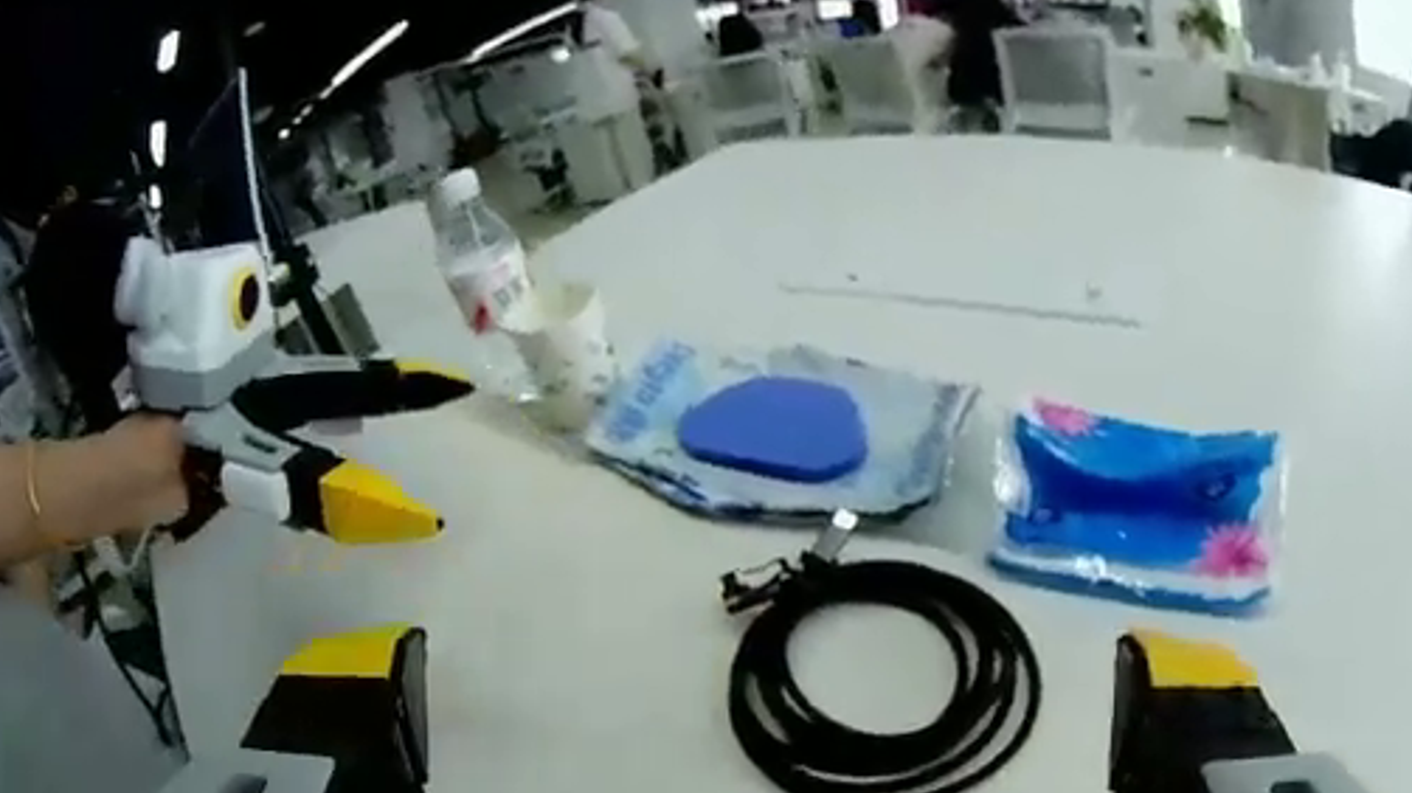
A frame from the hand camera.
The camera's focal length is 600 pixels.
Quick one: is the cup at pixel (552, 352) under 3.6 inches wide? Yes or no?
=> Yes
